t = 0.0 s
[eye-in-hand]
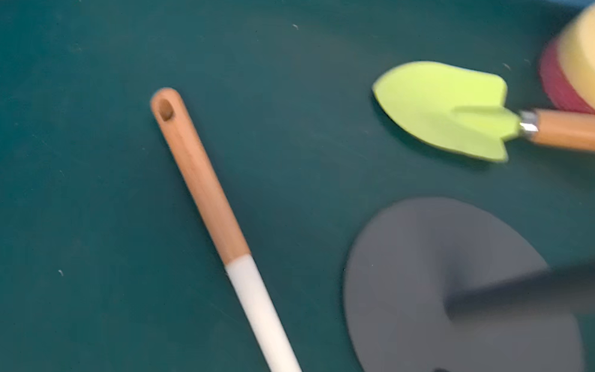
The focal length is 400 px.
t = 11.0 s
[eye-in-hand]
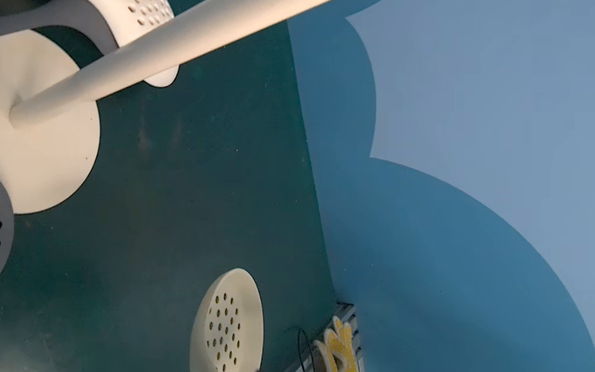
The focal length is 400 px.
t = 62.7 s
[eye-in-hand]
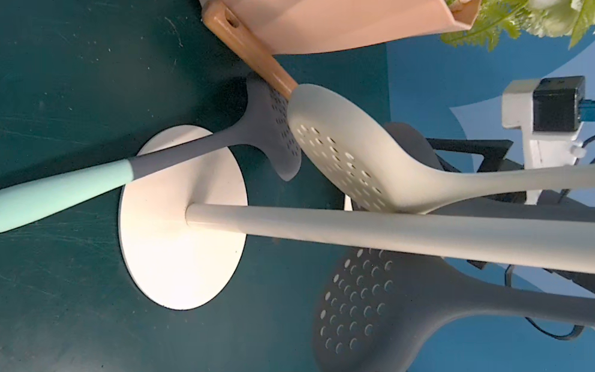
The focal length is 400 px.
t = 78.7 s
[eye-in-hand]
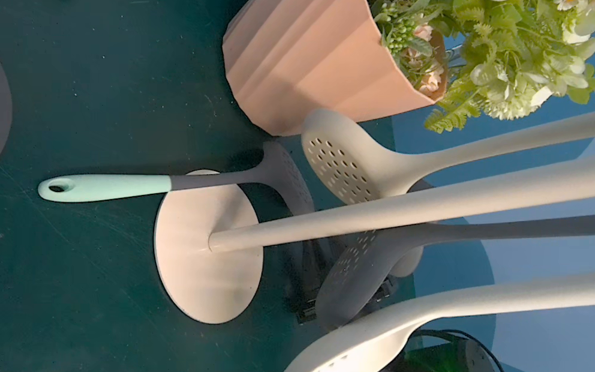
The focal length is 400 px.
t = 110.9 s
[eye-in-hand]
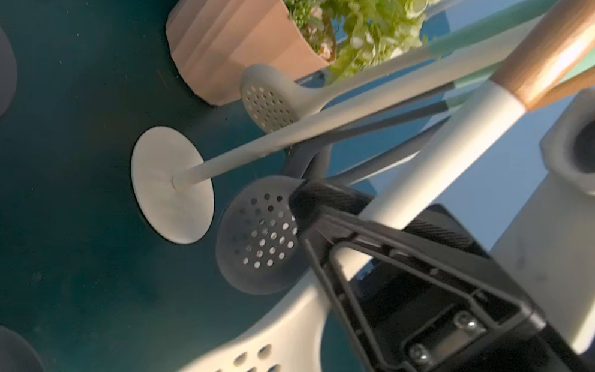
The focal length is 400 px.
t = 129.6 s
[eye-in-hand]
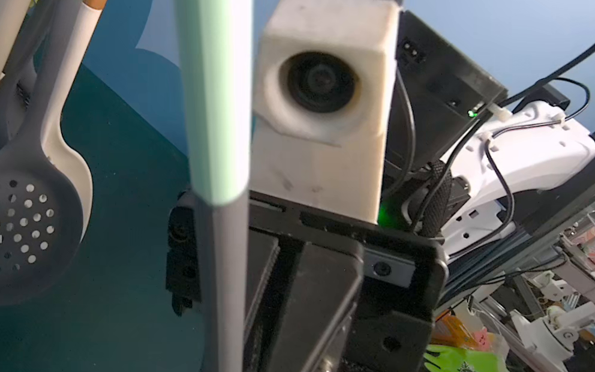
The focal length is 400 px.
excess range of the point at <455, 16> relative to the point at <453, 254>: 18.8 centimetres
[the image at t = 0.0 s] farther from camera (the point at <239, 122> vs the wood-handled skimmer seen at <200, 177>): the point at <239, 122>
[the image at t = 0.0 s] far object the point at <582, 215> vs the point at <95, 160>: the point at <582, 215>
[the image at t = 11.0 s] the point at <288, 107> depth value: 62.9 centimetres
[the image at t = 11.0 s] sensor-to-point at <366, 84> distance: 64.3 centimetres
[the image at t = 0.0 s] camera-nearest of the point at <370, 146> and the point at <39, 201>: the point at <39, 201>
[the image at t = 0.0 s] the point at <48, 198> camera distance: 23.6 centimetres
